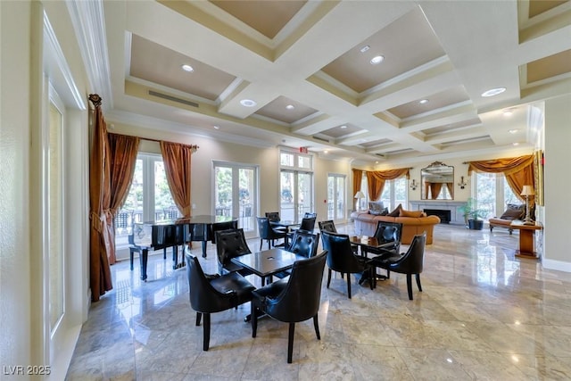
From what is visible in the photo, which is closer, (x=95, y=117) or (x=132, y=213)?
(x=95, y=117)

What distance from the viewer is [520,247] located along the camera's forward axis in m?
5.00

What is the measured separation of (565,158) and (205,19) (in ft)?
20.0

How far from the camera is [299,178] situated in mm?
8430

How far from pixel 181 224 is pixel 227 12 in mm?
3117

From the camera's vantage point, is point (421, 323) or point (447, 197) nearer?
point (421, 323)

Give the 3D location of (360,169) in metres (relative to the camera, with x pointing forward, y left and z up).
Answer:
(11.01, -3.67, 1.04)

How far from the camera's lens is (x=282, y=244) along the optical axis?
583cm

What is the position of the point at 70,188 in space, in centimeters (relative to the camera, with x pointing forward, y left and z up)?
(245, 232, 2)

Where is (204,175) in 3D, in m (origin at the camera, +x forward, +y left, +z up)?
(5.86, 2.09, 0.39)

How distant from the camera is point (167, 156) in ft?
16.9

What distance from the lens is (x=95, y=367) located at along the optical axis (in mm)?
1889

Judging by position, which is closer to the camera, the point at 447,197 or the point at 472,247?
the point at 472,247

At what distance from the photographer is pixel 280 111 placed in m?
5.34

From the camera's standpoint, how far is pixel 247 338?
2240 millimetres

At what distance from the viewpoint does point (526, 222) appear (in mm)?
5016

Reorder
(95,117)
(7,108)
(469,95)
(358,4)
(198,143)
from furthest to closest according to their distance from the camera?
1. (198,143)
2. (469,95)
3. (95,117)
4. (358,4)
5. (7,108)

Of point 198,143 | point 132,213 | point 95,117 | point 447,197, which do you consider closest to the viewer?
point 95,117

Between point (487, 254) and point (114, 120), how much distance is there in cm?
850

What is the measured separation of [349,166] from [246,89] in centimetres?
734

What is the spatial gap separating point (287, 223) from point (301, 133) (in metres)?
2.68

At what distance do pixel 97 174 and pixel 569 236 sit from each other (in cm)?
749

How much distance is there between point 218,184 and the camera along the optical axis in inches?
245
